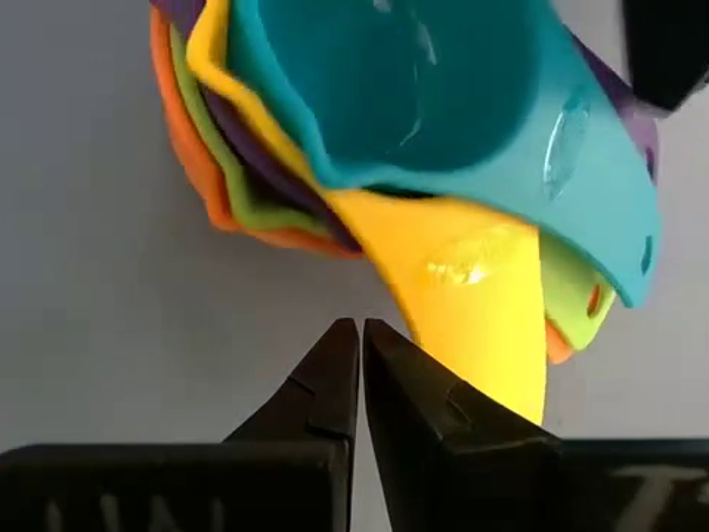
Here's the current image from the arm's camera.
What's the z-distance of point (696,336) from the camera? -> Point (696,336) sits about 21.9 centimetres away.
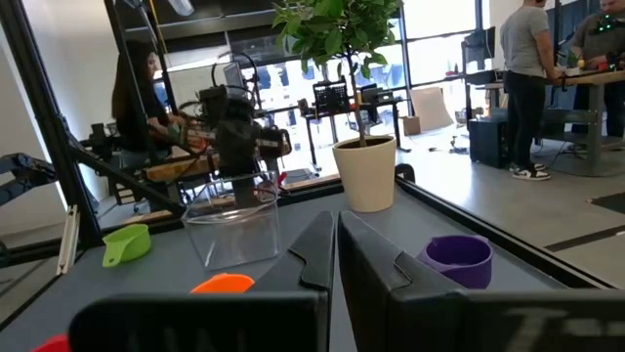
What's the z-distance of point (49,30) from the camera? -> Point (49,30) sits about 389.8 centimetres away.
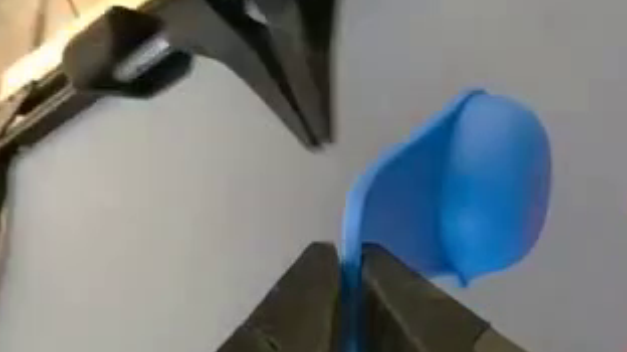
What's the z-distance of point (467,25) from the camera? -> Point (467,25) sits about 40.1 centimetres away.
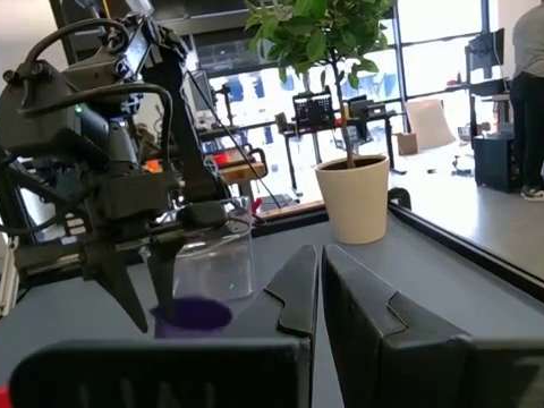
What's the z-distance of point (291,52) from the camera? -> Point (291,52) sits about 58.9 centimetres away.
